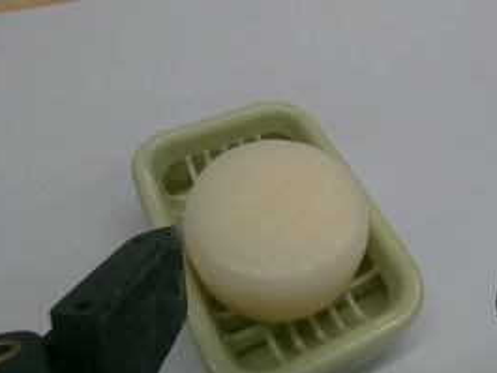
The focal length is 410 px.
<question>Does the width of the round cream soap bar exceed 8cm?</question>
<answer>no</answer>
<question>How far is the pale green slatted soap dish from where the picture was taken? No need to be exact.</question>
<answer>15cm</answer>
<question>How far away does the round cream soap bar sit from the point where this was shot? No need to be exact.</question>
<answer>13cm</answer>
